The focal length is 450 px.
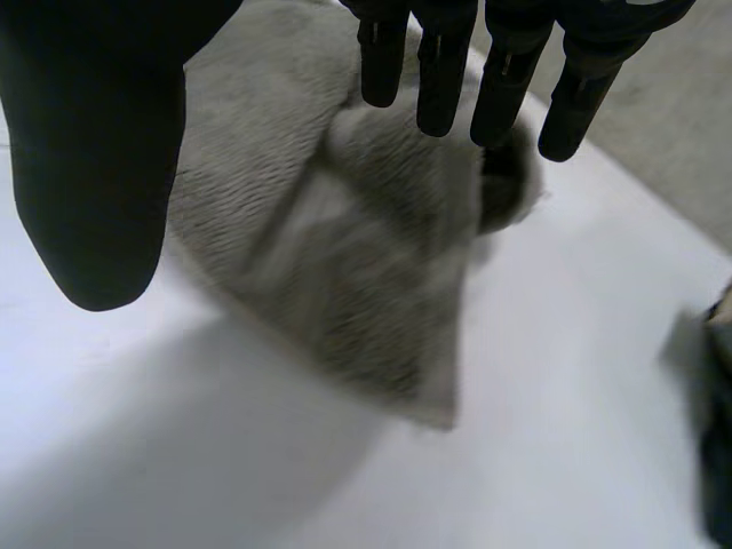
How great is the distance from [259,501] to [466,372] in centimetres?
11.7

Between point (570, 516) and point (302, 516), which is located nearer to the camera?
point (302, 516)

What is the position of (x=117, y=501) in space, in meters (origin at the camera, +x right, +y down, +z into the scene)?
(-0.071, 0.067, 0.129)

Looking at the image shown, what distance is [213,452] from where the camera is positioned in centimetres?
14.9

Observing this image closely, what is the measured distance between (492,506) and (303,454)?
3.22 inches

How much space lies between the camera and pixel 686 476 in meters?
0.242

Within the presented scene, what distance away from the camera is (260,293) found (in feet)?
0.653

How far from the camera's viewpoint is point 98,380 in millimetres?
148

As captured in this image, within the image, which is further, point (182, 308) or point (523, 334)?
point (523, 334)

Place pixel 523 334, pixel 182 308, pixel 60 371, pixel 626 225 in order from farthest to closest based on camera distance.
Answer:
1. pixel 626 225
2. pixel 523 334
3. pixel 182 308
4. pixel 60 371

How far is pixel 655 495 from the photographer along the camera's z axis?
22.3cm

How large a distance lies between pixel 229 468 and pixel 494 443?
0.117m

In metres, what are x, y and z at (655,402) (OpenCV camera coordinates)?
(0.180, 0.081, 0.274)

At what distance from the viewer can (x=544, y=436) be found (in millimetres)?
217

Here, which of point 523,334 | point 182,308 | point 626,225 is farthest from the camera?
point 626,225

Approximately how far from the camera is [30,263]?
0.163 metres

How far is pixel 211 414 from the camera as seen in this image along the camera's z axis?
0.157 meters

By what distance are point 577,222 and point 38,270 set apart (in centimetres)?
39.0

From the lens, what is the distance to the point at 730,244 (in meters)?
0.550

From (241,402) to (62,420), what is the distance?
0.055 m

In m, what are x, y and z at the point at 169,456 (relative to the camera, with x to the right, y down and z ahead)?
(-0.061, 0.059, 0.142)

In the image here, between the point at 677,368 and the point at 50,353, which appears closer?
the point at 50,353

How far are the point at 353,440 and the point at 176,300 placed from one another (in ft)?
0.292
